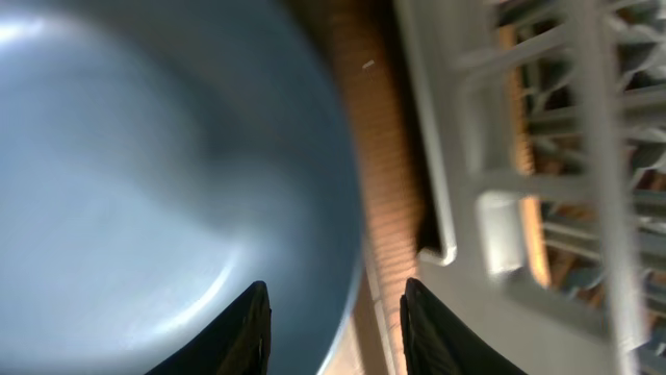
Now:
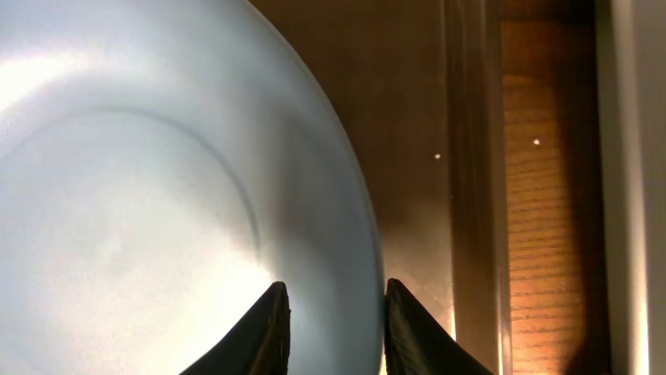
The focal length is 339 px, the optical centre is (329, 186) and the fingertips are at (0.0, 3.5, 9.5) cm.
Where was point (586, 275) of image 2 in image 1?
[417, 162]
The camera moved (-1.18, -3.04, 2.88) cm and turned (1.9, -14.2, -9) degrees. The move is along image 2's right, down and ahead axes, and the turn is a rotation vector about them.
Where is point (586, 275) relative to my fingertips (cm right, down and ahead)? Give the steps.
Same point in image 1: (417, 162)
Lens distortion: small
With the camera's turn undone = (417, 162) rotated by (-1.9, 14.2, 9) degrees = (517, 194)
Shift in y = 194 − 275 = -81 px
Pixels from centre = 194 − 186 = 8 px
Depth = (focal length × move down − pixels from centre × move ahead) / shift = (339 × (-3.04) − 8 × 2.88) / (-81) = (-1030.56 − 23.04) / (-81) = -1053.6 / (-81) = 13.0 cm
Right of the camera ≈ 10.0 cm
Down from the camera ≈ 3.5 cm
From the fingertips = (right, down, depth) − fingertips = (10.0, 3.5, 13.0) − (0.0, 3.5, 9.5) = (10.0, 0.0, 3.5) cm
Between the fingers? no
